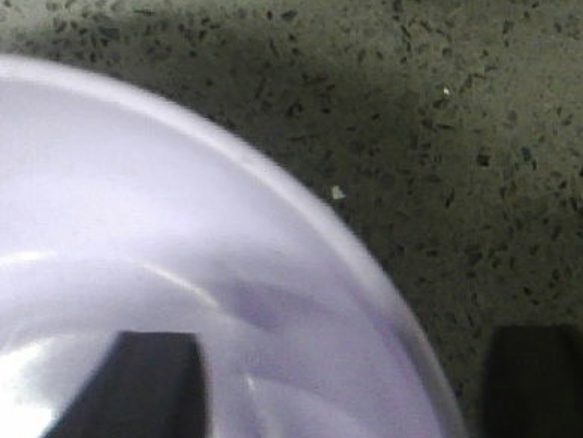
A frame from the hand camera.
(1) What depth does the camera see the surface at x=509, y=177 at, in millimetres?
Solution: 152 mm.
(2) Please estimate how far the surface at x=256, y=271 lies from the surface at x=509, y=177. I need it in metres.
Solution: About 0.058 m.
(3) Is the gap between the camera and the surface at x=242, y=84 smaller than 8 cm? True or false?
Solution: false
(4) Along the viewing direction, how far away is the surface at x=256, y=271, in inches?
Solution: Looks like 5.2 in.
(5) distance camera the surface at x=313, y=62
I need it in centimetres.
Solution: Looks like 15.2 cm.
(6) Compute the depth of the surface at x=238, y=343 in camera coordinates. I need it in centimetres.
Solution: Its depth is about 14.4 cm.
